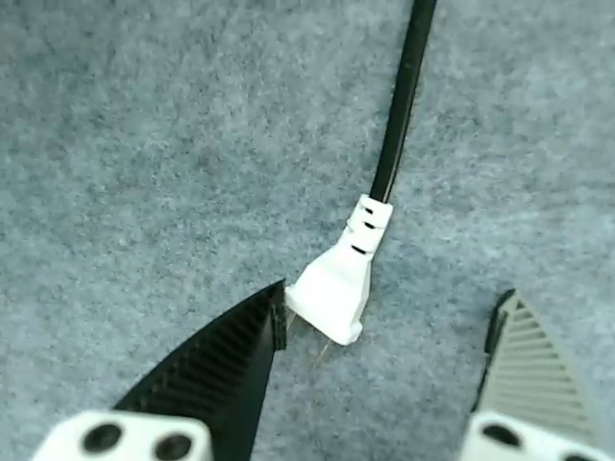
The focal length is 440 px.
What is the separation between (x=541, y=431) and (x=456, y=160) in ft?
0.237

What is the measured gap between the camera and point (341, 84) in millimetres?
127

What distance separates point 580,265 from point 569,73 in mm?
53

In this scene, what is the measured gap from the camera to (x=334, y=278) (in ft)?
0.424

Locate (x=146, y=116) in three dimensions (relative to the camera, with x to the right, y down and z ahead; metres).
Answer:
(-0.048, -0.034, 0.137)

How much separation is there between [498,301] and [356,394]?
0.055 metres

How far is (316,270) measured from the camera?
0.131 meters

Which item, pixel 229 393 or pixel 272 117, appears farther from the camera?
pixel 272 117

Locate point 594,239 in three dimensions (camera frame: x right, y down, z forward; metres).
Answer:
(0.082, 0.004, 0.122)

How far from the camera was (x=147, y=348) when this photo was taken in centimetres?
16.3

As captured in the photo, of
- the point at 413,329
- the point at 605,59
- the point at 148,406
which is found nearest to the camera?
the point at 148,406

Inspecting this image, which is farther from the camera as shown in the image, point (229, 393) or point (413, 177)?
point (413, 177)

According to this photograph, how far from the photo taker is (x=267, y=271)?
0.485ft

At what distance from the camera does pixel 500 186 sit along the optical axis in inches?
4.83

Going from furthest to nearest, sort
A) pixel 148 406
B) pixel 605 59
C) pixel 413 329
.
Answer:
1. pixel 413 329
2. pixel 605 59
3. pixel 148 406

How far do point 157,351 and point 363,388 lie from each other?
77 millimetres

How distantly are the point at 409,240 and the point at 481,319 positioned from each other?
1.28 inches

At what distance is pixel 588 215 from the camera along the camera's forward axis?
120 millimetres

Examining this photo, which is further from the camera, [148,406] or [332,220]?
[332,220]

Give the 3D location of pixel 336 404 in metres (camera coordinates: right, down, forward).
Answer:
(0.012, 0.061, 0.148)

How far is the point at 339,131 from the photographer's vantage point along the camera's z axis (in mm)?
131

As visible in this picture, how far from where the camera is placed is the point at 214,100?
0.133 meters

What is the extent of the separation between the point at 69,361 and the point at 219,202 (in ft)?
0.302
